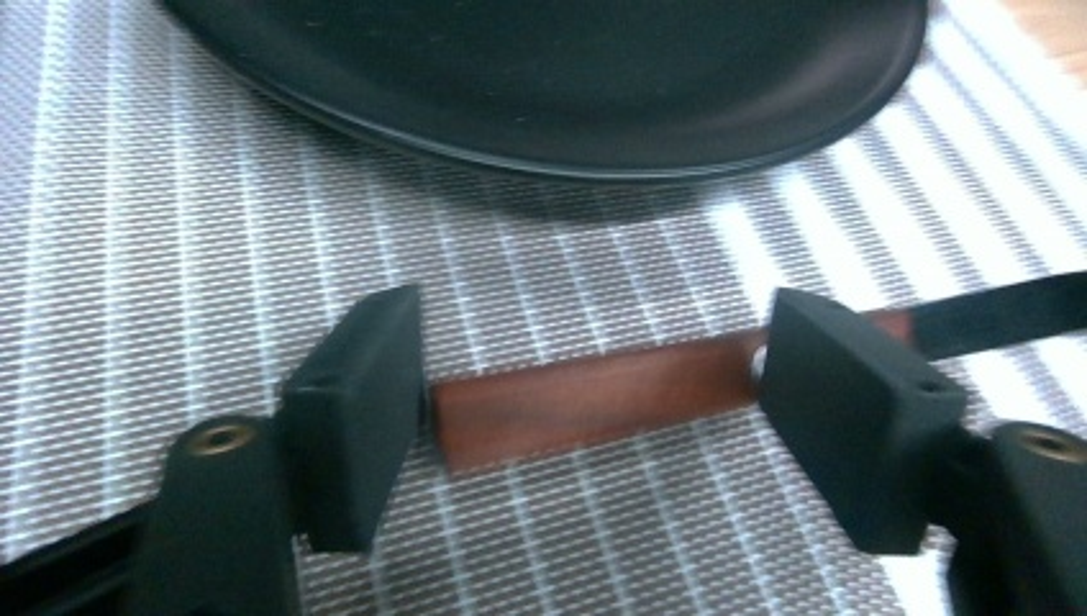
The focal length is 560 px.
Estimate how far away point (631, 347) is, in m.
0.116
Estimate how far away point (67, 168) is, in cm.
11.6
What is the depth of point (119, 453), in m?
0.093
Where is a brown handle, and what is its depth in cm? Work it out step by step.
Position in the image: (590, 399)
Edges: (436, 430), (749, 375)
Apparent size = √((749 − 436)² + (430 − 375)²) = 318 px
Actual size ≈ 5.6 cm
Distance = focal length × actual size ÷ apparent size = 560 × 5.6 ÷ 318 = 9.9 cm
